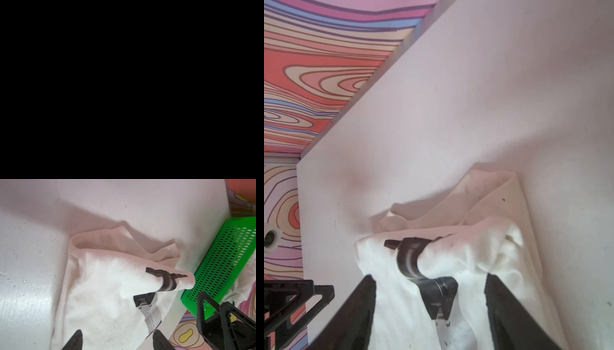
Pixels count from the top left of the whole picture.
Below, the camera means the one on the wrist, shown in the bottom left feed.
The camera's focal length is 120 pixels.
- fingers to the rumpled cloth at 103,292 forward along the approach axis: 6.6 centimeters
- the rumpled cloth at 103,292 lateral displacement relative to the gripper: 1.7 centimeters left
